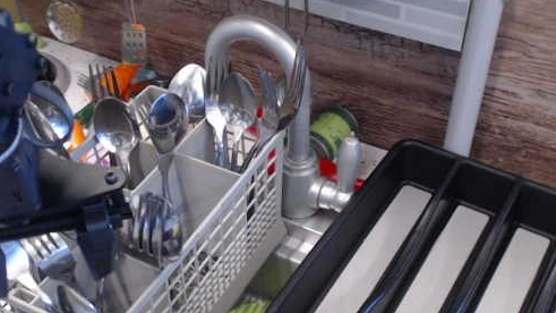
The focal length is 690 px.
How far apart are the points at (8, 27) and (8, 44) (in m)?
0.02
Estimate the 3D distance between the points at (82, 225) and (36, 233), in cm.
2.4
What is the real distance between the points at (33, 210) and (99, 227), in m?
0.03
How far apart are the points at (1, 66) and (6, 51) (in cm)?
0.6
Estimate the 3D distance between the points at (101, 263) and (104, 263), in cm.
0.2
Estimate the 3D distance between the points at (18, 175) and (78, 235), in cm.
4.7
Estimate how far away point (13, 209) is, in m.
0.29
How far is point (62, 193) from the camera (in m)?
0.30
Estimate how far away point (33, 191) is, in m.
0.29
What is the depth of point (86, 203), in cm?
31.5
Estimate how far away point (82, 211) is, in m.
0.32
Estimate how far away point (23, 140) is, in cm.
26.8
